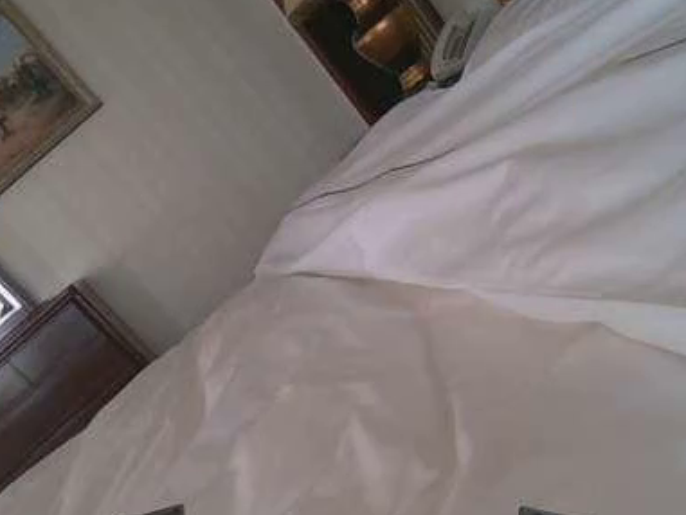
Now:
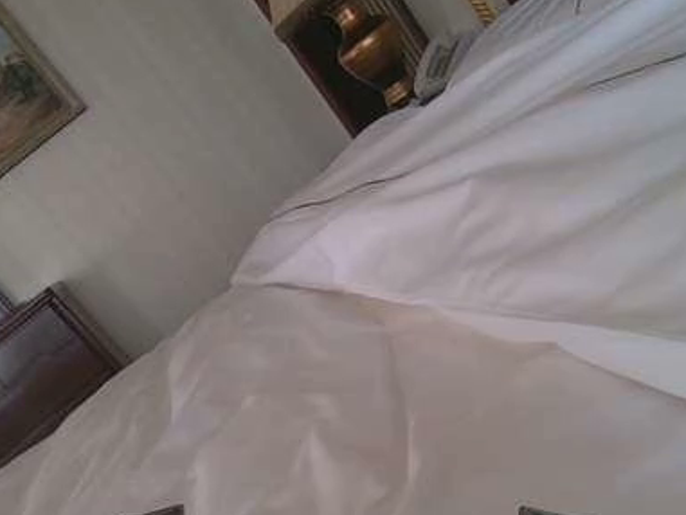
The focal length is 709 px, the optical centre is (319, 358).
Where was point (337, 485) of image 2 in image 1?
[384, 471]
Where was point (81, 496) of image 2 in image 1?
[121, 489]
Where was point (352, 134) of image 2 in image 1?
[368, 120]
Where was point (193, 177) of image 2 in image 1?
[209, 169]
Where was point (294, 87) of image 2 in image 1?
[307, 75]
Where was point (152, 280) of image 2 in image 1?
[172, 274]
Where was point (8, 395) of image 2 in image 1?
[35, 393]
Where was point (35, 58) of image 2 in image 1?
[49, 57]
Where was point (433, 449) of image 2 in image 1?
[481, 432]
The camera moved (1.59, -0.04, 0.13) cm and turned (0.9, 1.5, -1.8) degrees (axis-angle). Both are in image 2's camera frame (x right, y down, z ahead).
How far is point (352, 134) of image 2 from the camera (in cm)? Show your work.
In image 1: (368, 120)
Lens distortion: small
Corrected for the turn = (368, 120) rotated by (-0.9, -1.5, 1.8) degrees = (356, 134)
Shift in x = 356 - 352 = 4 px, too small to triangulate
Depth: about 346.3 cm
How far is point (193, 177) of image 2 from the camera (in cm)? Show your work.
In image 1: (209, 169)
Lens distortion: small
Corrected for the turn = (209, 169) rotated by (-0.9, -1.5, 1.8) degrees = (196, 176)
Shift in x = 196 - 193 = 3 px, too small to triangulate
Depth: about 337.3 cm
